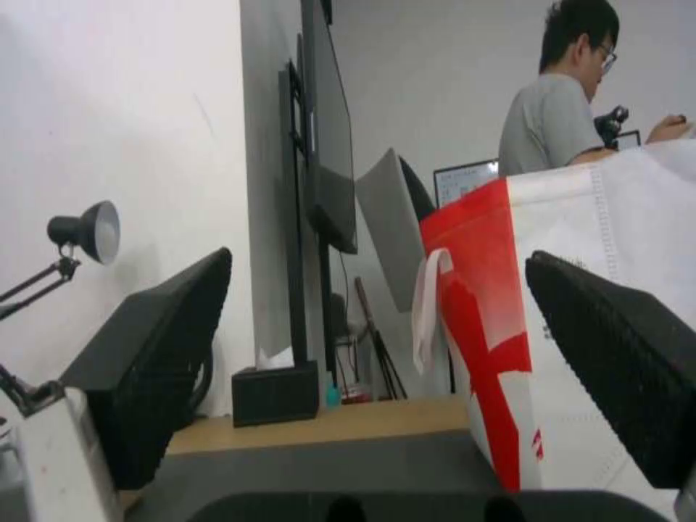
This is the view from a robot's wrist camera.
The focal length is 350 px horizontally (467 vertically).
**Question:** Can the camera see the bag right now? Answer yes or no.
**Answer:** yes

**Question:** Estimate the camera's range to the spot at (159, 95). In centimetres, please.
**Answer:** 105.1

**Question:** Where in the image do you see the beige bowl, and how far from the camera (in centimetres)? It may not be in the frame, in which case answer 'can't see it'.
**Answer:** can't see it

